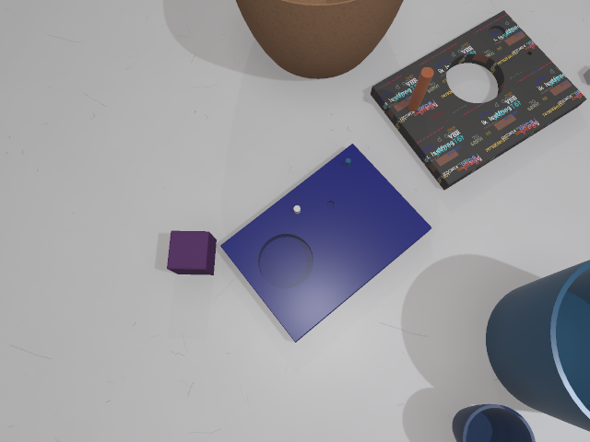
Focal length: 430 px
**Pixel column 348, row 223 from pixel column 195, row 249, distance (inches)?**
5.0 inches.

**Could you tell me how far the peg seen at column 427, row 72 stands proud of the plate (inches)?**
2.0 inches.

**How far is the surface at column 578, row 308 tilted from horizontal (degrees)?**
0°.

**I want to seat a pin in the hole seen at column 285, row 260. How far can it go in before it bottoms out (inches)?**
0.4 inches.

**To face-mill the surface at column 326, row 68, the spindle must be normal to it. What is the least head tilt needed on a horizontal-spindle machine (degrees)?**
16°.

